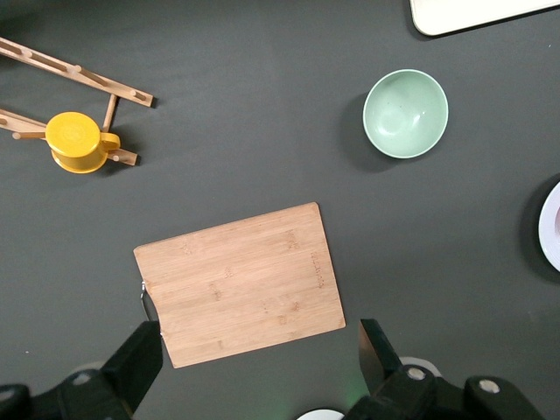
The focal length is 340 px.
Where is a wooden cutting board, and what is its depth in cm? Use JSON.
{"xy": [248, 284], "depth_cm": 60.6}
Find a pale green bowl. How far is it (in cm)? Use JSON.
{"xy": [405, 108], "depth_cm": 56.3}
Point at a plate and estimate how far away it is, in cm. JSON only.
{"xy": [545, 222], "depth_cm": 57.9}
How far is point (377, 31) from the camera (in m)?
0.55
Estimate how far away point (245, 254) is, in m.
0.60
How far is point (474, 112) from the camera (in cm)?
57.6
